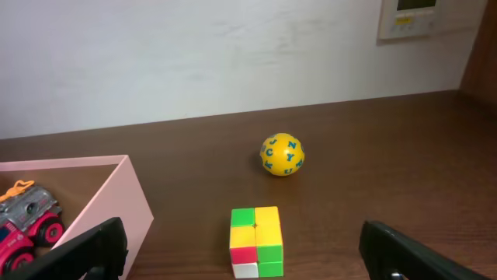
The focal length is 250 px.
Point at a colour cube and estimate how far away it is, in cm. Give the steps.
Pixel: (256, 240)
Opposite edges: (229, 244), (282, 241)
Size in pixels = sqrt((282 - 229)^2 + (244 - 241)^2) = 53 px
Real size ≈ 4.9 cm
Depth = focal length * real size / size in pixels = 250 * 4.9 / 53 = 23.1 cm
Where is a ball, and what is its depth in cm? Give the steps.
Pixel: (282, 150)
Opposite edges: (260, 154), (304, 154)
Size in pixels = 304 - 260 = 44 px
Real size ≈ 6.3 cm
Depth = focal length * real size / size in pixels = 250 * 6.3 / 44 = 35.8 cm
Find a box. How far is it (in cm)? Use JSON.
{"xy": [81, 191], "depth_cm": 30.4}
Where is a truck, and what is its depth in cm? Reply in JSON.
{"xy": [43, 226], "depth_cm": 28.3}
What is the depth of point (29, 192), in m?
0.260
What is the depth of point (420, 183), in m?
0.349
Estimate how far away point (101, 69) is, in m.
0.562
